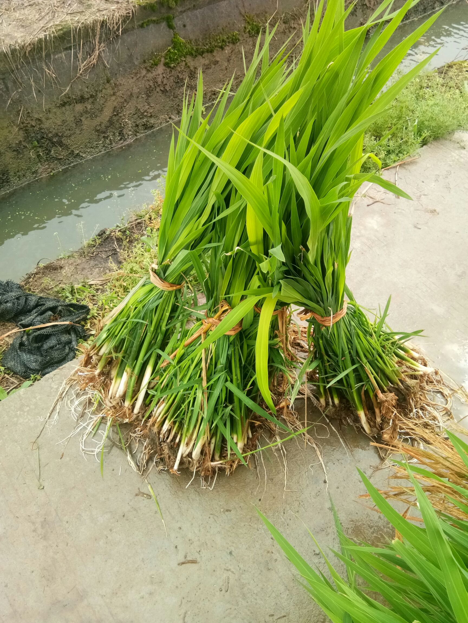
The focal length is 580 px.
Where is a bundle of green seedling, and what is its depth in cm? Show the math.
Location: (185, 258)
Endpoints: (150, 420), (269, 33)
Span in the image = sqrt((269 - 150)^2 + (420 - 33)^2) = 405 px
Actual span ≈ 55.7 cm
Depth = focal length * actual span / span in the image = 580 * 55.7 / 405 = 79.8 cm
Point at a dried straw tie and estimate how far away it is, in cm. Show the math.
Location: (207, 328)
Endpoints: (161, 364), (230, 310)
Span in the image = sqrt((230 - 161)^2 + (364 - 310)^2) = 88 px
Actual span ≈ 11.7 cm
Depth = focal length * actual span / span in the image = 580 * 11.7 / 88 = 77.1 cm
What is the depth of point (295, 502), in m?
0.84
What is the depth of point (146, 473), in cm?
85.5
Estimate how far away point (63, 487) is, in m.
0.84
